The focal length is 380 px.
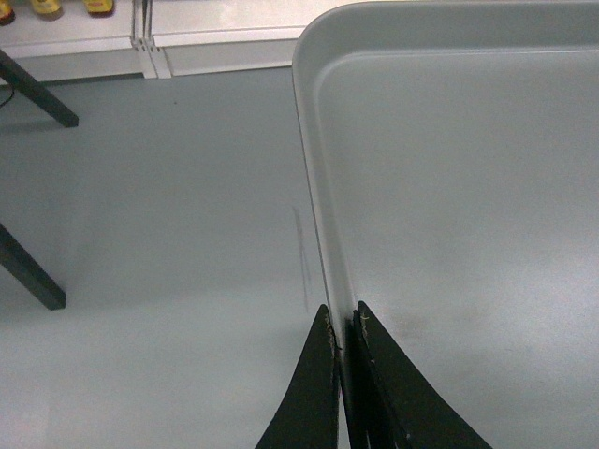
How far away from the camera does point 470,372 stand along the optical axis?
9.7 centimetres

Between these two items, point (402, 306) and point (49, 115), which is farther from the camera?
point (49, 115)

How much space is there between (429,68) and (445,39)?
1.4 centimetres

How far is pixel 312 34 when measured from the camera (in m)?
0.134

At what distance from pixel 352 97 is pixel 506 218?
6.9 cm

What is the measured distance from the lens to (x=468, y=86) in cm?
14.5

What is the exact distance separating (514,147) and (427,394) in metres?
0.103

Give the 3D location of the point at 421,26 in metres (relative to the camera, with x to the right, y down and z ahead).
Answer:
(0.045, -0.079, 0.145)

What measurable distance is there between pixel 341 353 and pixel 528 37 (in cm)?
15.2

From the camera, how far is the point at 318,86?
140 mm

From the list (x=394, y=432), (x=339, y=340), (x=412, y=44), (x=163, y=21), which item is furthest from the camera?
(x=163, y=21)

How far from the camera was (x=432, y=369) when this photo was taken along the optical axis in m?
0.098

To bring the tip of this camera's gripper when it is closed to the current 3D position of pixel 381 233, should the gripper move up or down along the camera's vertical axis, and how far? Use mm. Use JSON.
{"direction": "up", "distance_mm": 22}

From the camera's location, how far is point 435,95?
0.469ft

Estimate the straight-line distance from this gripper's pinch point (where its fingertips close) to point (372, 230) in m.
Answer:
0.031

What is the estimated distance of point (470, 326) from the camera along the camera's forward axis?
0.335 ft

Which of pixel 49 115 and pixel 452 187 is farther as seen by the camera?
pixel 49 115

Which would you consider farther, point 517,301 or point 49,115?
point 49,115

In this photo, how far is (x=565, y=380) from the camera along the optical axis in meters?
0.105

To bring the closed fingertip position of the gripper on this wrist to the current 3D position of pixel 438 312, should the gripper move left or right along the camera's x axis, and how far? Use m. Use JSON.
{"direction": "right", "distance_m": 0.029}

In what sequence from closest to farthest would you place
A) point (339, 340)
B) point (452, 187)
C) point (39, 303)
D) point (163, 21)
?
point (339, 340) → point (452, 187) → point (39, 303) → point (163, 21)

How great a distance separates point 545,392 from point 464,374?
2.3cm

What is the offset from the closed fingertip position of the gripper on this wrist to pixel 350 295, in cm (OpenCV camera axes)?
(0.4, -0.4, 0.7)

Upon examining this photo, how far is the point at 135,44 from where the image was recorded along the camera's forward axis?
3.523ft

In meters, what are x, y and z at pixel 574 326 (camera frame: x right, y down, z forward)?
(0.082, 0.030, 0.113)

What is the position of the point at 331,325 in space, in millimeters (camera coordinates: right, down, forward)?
(6, 21, 85)
